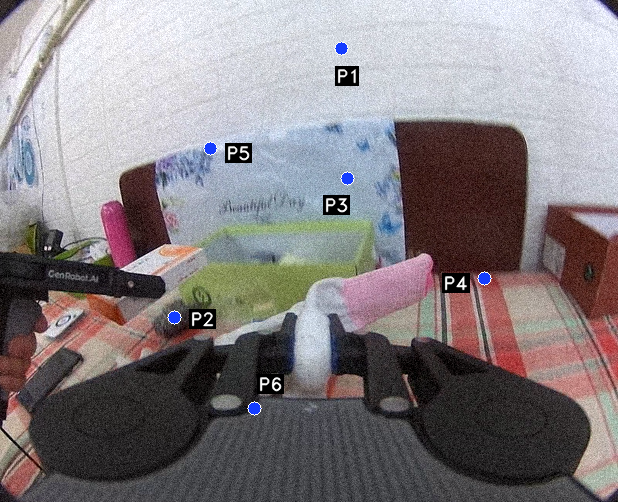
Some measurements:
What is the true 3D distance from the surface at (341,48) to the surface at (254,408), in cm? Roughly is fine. 48
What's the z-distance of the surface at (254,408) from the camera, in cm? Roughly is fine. 6
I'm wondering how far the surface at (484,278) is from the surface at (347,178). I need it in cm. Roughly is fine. 26
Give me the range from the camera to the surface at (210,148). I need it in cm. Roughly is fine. 49
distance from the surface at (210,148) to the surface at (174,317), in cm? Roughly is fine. 31
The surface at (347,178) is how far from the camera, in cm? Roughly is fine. 43
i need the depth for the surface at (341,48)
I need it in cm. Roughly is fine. 38
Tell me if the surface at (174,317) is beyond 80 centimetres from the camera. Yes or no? No
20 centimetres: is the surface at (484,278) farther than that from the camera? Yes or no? Yes
